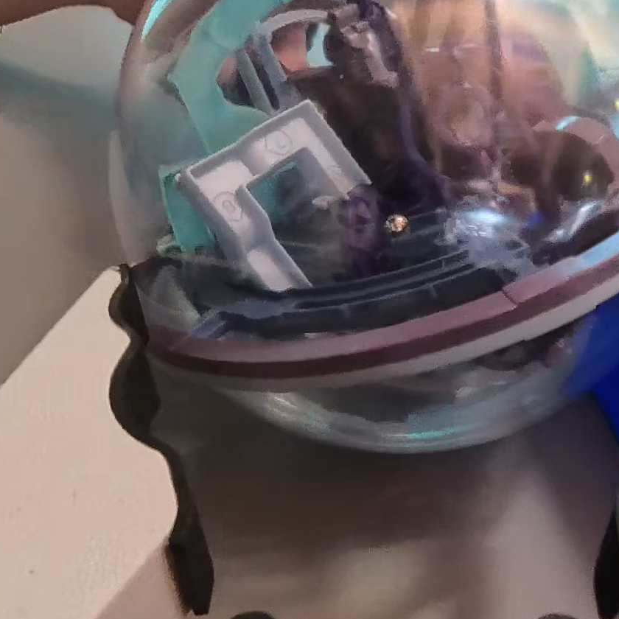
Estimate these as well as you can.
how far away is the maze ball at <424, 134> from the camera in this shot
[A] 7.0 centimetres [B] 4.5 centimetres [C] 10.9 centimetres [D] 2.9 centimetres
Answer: [C]
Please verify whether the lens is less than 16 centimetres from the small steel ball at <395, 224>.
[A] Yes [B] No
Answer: [A]
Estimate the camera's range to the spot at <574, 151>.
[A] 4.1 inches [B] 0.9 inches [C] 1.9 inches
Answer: [A]
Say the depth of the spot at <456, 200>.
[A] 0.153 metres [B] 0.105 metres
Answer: [B]
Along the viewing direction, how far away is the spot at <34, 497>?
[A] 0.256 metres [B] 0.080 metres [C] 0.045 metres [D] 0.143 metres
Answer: [B]
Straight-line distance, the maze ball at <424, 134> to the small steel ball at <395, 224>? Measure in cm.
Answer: 1.8 centimetres
